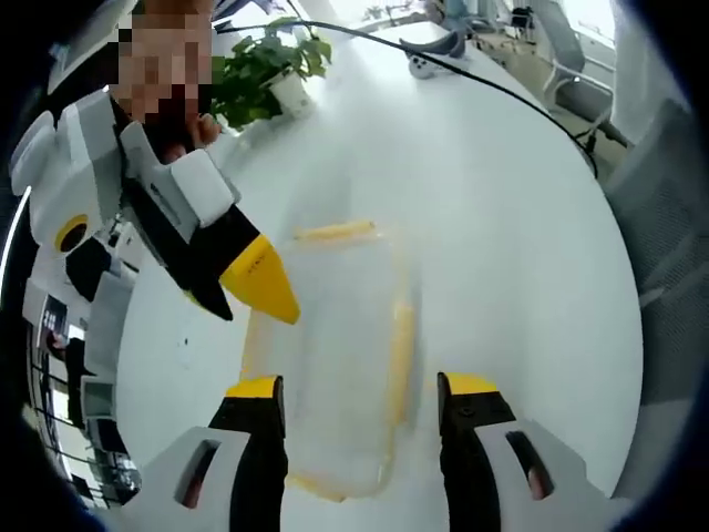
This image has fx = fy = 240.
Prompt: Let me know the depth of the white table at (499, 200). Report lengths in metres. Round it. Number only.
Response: 0.20

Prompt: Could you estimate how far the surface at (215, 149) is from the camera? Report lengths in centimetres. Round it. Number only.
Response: 72

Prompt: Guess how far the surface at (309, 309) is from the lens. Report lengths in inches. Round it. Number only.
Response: 9

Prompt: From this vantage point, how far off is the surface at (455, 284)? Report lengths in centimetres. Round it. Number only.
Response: 19

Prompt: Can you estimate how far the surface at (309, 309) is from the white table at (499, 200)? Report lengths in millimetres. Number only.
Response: 224

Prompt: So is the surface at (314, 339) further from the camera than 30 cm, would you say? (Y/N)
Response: N.

